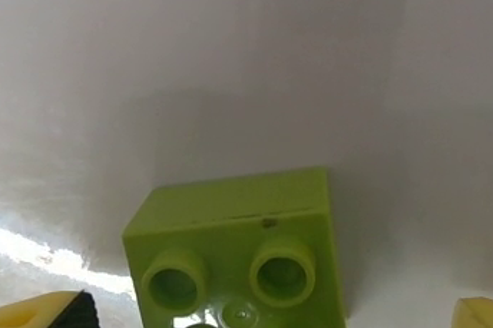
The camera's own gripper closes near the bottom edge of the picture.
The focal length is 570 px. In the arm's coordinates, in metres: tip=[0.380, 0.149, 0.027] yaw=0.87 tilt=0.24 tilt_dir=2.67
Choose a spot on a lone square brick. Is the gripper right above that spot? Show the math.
Lone square brick: pixel (238, 302)
Going straight down, the gripper lands at: (273, 320)
Error right in the picture ≈ -0.005 m
Error up in the picture ≈ 0.008 m
Picture right, in the arm's axes = (cos(yaw), sin(yaw)) = (cos(0.87), sin(0.87)) = (0.645, 0.764)
Picture up, in the arm's axes = (-sin(yaw), cos(yaw)) = (-0.764, 0.645)
Move = error right × picture right + error up × picture up = -0.005 × (0.645, 0.764) + 0.008 × (-0.764, 0.645) = (-0.009, 0.001) m
New position = tip + move = (0.380, 0.149) + (-0.009, 0.001) = (0.371, 0.150) m
Length of the move = √((-0.009)² + 0.001²) = 0.009 m
Lined up (within 0.02 m)? 0.009 < 0.02, so yes
